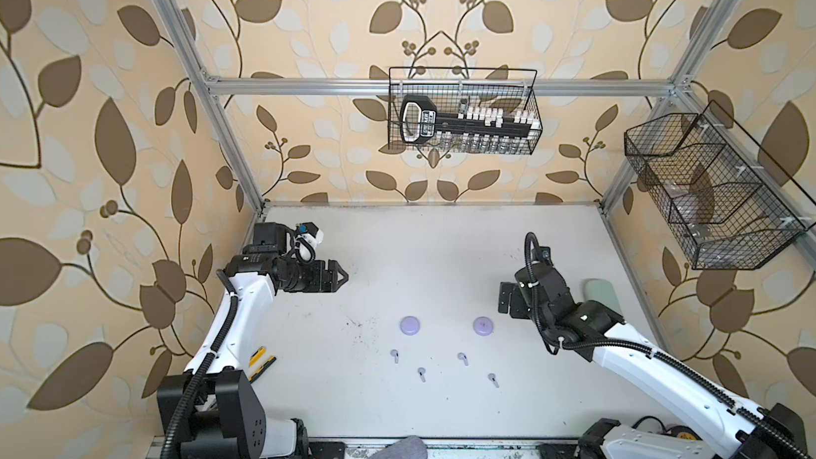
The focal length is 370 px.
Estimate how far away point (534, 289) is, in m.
0.606
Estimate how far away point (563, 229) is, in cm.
118.9
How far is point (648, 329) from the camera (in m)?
0.944
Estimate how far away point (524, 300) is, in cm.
63.0
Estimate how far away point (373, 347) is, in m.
0.917
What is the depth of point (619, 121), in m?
1.012
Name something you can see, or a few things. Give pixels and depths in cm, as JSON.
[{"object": "purple round charging case", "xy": [409, 325], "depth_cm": 94.1}, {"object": "grey felt glasses case", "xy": [404, 456], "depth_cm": 72.8}, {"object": "black socket holder rail", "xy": [421, 121], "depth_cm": 84.9}]
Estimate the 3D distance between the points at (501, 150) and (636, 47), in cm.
39.4
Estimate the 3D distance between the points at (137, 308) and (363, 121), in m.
0.693
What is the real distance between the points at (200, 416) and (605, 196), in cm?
125.2
